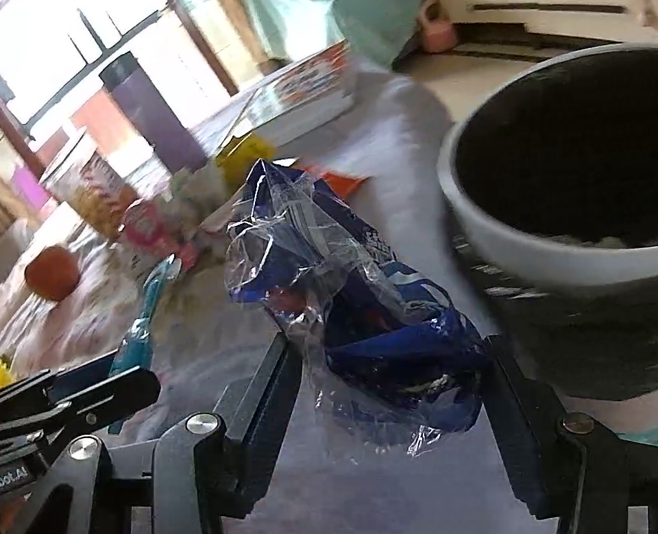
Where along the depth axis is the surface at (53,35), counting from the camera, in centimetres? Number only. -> 247.4
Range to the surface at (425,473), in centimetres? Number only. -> 14.2
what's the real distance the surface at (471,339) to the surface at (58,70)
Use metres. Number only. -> 3.751
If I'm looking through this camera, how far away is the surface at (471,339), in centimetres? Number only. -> 9.9
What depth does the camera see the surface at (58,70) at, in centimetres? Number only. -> 264.4
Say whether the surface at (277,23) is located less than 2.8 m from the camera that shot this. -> yes
